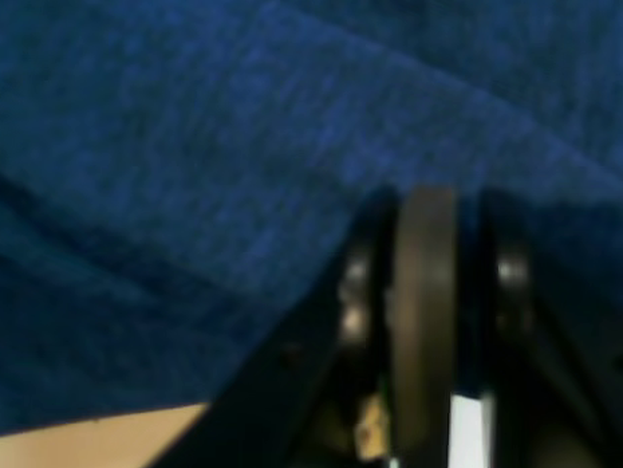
Find the distance between the t-shirt at (264, 24) and the camera. Answer: 12.7 cm.
Which lies at a shorter distance from the camera: point (513, 288) or point (402, 2)? Answer: Point (513, 288).
For my depth test, please say which of point (158, 15) and point (417, 313) is the farther object. Answer: Point (158, 15).
What distance separates point (425, 12) from the camera? Answer: 12.1 cm.
closer to camera: point (126, 388) or point (549, 113)? Answer: Point (549, 113).
Quick check: how far is point (417, 313) from the t-shirt at (264, 24)? Answer: 6.0 cm.
